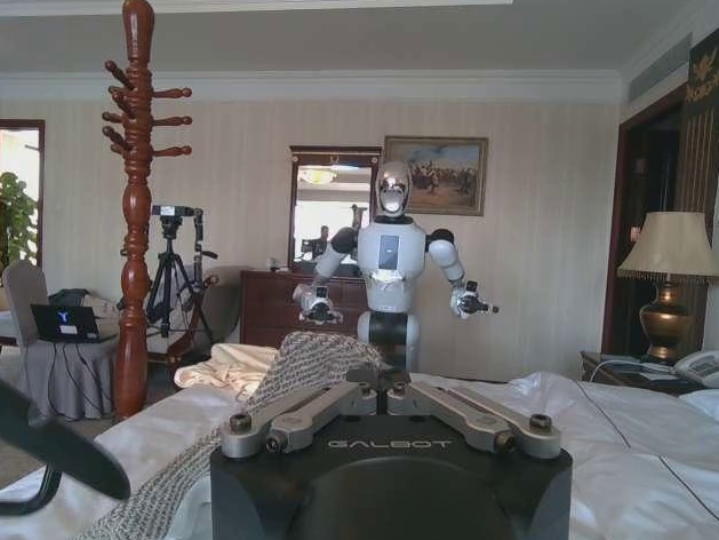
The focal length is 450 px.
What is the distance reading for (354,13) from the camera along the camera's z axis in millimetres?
2691

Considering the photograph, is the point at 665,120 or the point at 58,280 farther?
the point at 58,280

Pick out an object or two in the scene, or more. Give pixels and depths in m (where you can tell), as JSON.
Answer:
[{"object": "mirror", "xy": [318, 206]}, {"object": "framed painting", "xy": [434, 176], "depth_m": 3.539}]

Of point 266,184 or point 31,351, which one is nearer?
point 31,351

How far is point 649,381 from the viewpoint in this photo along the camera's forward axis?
1.793m

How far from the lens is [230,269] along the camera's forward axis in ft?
11.954

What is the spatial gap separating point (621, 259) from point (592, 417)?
100.07 inches

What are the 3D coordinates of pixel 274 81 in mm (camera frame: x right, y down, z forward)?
(-701, -1559, 3702)

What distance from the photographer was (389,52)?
10.482 feet

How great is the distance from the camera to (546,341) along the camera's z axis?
3474mm

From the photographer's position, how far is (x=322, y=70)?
3573mm

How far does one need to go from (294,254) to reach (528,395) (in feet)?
8.053

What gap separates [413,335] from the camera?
1.936 m

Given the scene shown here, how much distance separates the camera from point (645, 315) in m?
2.188

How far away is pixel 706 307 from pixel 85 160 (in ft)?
15.310

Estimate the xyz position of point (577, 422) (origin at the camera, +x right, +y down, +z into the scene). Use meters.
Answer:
(0.552, 0.386, 1.131)

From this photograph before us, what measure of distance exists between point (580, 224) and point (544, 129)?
2.534ft

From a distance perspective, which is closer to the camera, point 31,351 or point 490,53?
point 31,351
